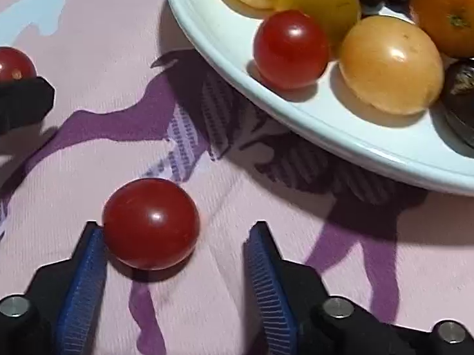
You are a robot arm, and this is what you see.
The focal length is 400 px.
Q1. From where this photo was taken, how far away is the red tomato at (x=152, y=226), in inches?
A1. approximately 4.5 inches

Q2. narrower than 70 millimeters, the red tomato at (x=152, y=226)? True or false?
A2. true

